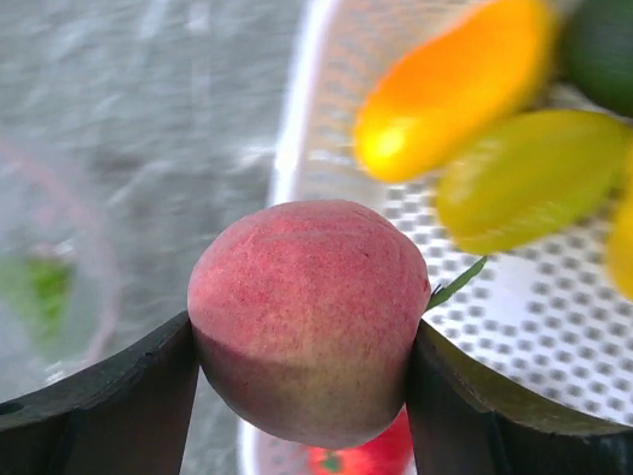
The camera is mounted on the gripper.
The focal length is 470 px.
Question: For my lab report, what is the width of the orange mango located at <482, 70>? Use centimetres.
Answer: 5.3 cm

Question: Find the distance between the orange mango located at <482, 70> and the camera. Use centimetres.
Answer: 22.4 cm

